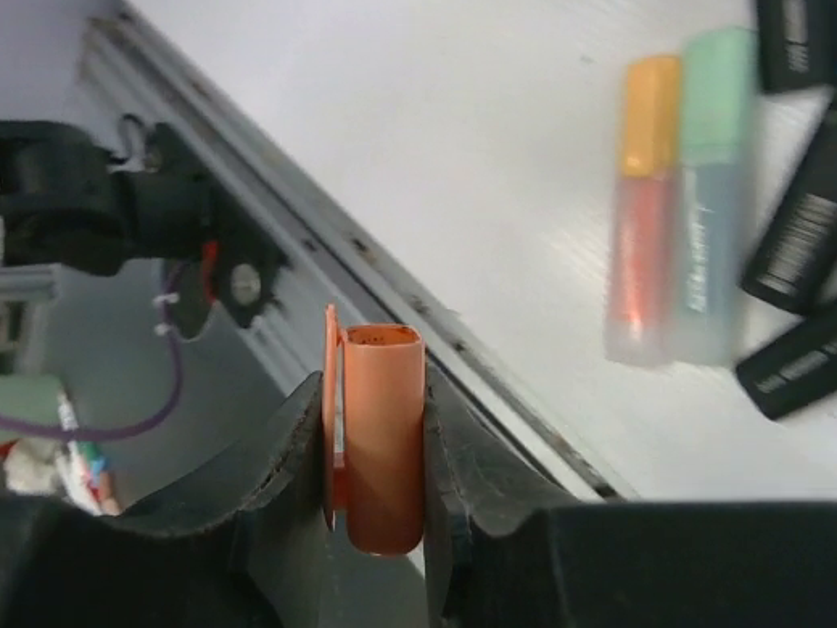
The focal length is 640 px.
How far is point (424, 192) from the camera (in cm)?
33.2
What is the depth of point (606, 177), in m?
0.26
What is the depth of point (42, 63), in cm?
62.0
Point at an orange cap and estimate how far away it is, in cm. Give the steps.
Location: (655, 78)
Opposite edges: (647, 176), (655, 57)
Size in the image = √((655 − 647)² + (176 − 57)²) = 119 px
Real size ≈ 4.3 cm
Distance = focal length × real size / size in the image = 640 × 4.3 / 119 = 23.1 cm
